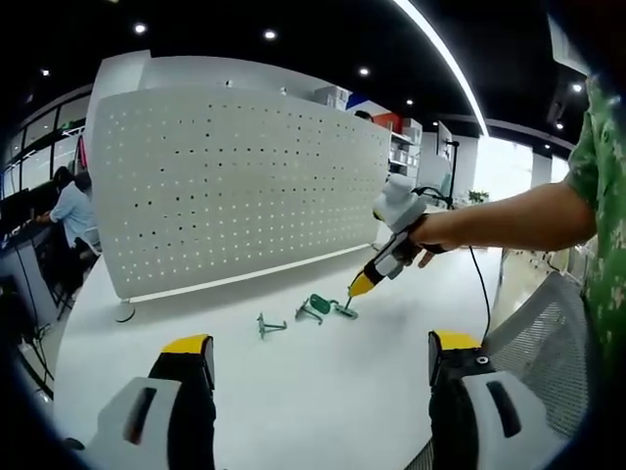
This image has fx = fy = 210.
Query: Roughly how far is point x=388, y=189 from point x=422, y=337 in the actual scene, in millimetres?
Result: 241 millimetres
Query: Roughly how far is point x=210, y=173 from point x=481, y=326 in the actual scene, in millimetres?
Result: 574 millimetres
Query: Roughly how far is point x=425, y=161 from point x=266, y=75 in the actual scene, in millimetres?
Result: 4347 millimetres
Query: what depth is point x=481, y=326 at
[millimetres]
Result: 284 millimetres
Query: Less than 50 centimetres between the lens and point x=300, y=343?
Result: Yes
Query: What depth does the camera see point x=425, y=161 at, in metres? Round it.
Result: 4.65 metres
